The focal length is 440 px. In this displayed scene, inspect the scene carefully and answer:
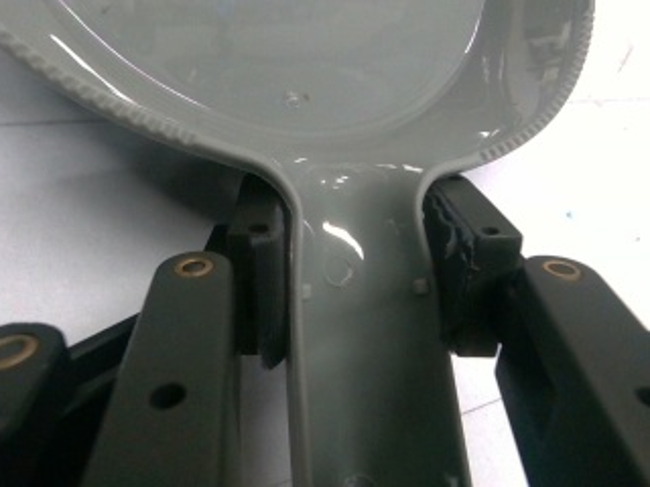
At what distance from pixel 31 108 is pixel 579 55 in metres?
0.149

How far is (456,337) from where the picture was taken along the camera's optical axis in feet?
0.286

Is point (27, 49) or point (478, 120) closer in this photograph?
point (27, 49)

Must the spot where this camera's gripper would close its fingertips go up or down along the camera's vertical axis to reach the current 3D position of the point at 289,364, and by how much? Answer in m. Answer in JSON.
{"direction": "down", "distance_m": 0.028}

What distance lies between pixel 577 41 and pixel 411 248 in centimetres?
9.3

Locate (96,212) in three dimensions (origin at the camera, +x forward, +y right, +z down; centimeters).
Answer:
(10.3, -5.4, -0.7)

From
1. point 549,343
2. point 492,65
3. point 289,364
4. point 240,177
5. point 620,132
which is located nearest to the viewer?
point 549,343

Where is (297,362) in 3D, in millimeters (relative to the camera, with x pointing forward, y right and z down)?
(85, -5, 23)

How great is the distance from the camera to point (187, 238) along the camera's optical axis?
11.0cm

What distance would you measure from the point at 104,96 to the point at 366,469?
0.084 metres

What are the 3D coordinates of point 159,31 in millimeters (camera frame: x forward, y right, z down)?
(109, -41, -53)

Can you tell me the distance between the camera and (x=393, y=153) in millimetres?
109

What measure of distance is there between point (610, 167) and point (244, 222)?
152 mm

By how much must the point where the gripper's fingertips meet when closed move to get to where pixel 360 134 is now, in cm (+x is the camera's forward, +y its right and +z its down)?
(1.5, 0.6, -2.6)

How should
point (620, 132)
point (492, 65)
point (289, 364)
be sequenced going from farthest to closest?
1. point (620, 132)
2. point (492, 65)
3. point (289, 364)

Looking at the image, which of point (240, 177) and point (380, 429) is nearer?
point (380, 429)

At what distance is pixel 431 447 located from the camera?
0.079m

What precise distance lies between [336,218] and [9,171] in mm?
74

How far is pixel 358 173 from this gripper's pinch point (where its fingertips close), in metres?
0.013

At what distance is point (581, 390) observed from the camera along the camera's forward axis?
0.057 m

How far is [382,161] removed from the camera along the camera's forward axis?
0.105 meters

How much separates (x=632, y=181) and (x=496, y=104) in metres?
0.083

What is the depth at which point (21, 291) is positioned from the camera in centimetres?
9.3

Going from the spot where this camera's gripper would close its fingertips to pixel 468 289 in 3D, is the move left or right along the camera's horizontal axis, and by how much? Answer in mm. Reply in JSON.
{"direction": "right", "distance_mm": 23}

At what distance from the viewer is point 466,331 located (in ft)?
0.285

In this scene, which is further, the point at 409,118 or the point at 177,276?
the point at 409,118

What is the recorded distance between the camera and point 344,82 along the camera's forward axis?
128mm
